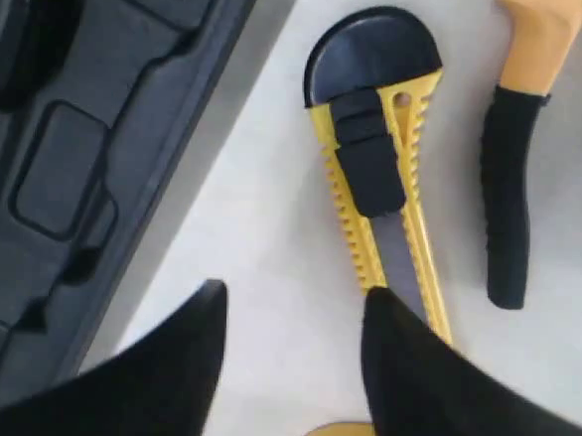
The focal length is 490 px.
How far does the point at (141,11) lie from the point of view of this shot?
I'd say 0.132m.
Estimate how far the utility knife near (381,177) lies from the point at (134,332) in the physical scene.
Looks like 0.107m.
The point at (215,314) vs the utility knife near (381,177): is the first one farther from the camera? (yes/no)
No.
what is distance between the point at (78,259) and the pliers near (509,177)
Looks like 0.129m.
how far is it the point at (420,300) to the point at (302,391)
~0.059m
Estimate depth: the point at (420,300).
0.153m.
